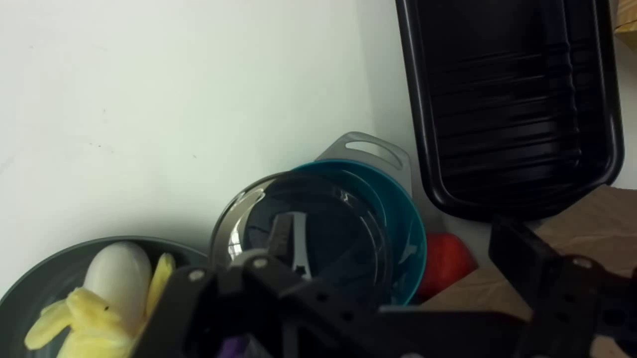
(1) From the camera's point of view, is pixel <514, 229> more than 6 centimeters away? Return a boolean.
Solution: true
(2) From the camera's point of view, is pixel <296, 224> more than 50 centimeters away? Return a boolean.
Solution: false
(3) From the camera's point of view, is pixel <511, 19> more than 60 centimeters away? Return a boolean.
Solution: false
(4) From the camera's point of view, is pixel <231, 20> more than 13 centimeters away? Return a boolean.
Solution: true
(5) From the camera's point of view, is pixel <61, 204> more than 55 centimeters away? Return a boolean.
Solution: false
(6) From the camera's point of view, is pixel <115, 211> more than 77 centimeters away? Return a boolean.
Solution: false
